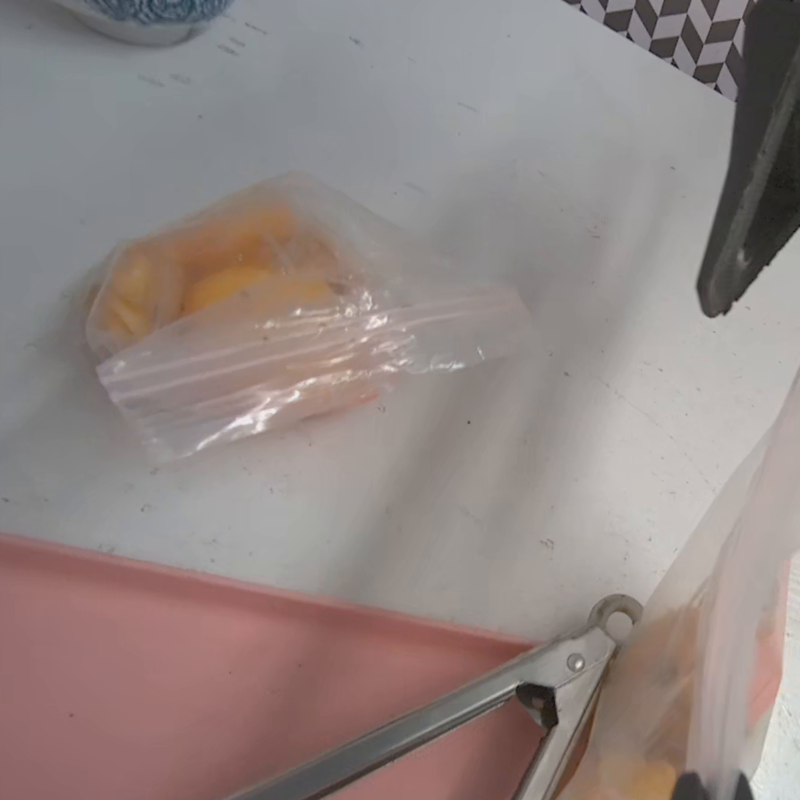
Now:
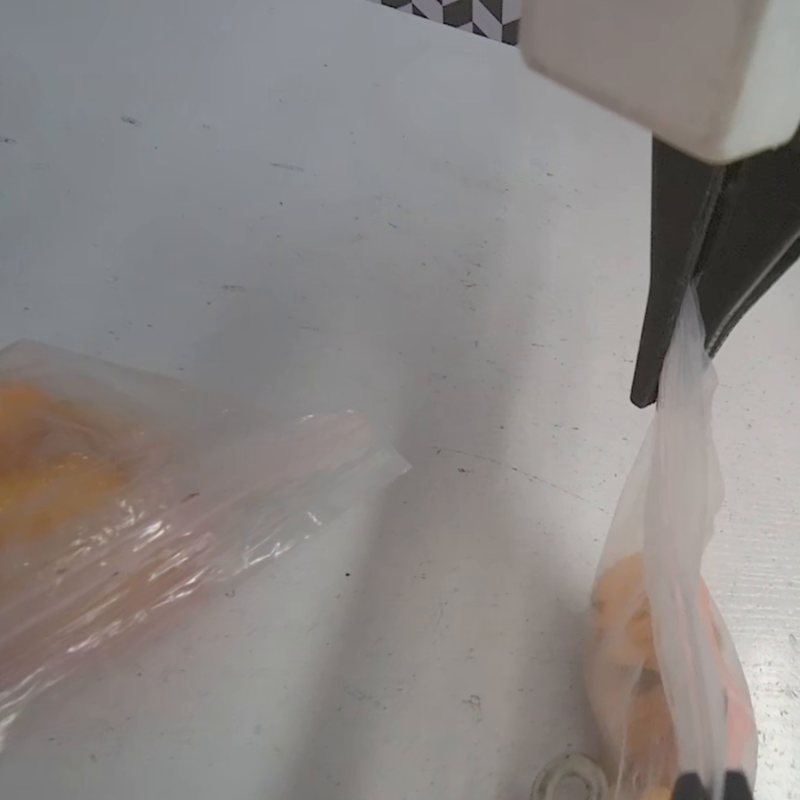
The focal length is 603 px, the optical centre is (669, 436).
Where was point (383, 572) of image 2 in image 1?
[496, 428]
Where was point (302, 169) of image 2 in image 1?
[476, 112]
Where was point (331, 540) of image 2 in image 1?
[461, 393]
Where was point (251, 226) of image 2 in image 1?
[432, 145]
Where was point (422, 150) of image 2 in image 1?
[571, 122]
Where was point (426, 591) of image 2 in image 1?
[526, 452]
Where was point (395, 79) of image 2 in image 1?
[558, 60]
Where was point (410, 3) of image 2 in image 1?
[574, 2]
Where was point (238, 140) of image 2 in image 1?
[431, 77]
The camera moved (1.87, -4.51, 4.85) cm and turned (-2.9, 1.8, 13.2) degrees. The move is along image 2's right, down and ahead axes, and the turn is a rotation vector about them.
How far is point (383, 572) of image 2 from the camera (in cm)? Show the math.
In image 1: (496, 428)
Lens distortion: small, but non-square pixels can throw off triangulation
Estimated depth ≈ 22.2 cm
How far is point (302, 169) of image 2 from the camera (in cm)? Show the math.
In image 1: (476, 112)
Lens distortion: small, but non-square pixels can throw off triangulation
Estimated depth ≈ 32.8 cm
